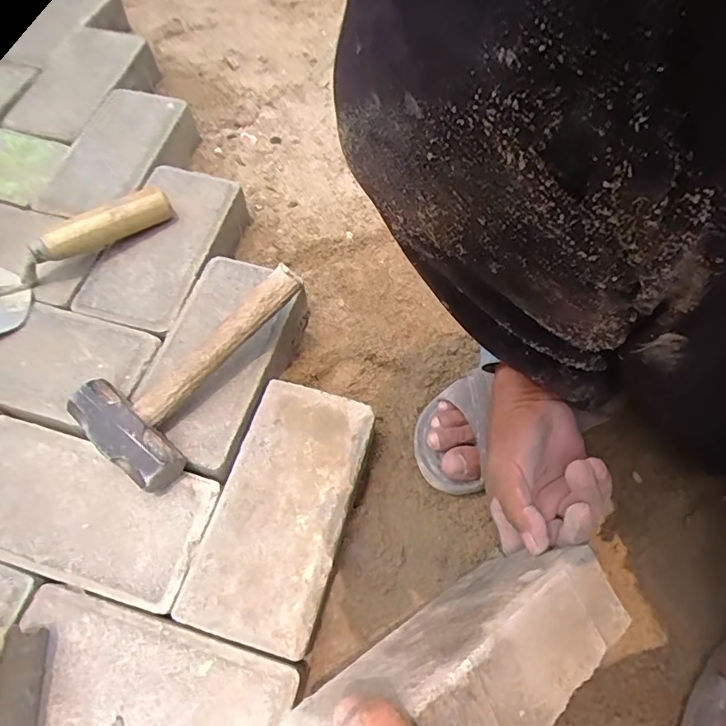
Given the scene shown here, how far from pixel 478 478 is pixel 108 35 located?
72.3cm

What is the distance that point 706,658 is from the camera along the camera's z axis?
40.9 centimetres

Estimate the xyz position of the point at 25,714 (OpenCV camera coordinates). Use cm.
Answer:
(-22.5, 23.5, 33.1)

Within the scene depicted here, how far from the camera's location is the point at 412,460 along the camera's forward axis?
18.92 inches

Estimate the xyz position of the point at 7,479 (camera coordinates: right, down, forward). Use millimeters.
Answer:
(-292, 96, 409)

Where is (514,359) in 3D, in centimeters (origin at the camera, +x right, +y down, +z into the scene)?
(9.2, -0.2, 30.2)

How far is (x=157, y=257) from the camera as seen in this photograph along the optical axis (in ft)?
1.66

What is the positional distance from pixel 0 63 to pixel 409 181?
29.18 inches

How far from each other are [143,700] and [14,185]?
531 millimetres

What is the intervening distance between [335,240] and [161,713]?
47.6cm

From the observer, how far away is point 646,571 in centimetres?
43.6

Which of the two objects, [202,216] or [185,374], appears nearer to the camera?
[185,374]

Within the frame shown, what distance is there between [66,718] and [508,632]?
30.6 cm

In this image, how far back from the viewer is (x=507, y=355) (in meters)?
0.30

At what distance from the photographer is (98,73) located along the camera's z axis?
63.6 centimetres

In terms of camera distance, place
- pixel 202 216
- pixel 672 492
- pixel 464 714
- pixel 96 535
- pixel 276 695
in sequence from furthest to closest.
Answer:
1. pixel 202 216
2. pixel 672 492
3. pixel 96 535
4. pixel 276 695
5. pixel 464 714

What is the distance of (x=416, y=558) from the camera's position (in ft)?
1.43

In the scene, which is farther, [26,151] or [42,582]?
[26,151]

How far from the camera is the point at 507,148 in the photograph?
5.03 inches

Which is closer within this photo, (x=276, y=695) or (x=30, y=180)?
(x=276, y=695)

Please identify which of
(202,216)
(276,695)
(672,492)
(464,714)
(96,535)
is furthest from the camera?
(202,216)

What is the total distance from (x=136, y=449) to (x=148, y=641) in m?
0.14

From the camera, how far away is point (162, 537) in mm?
393
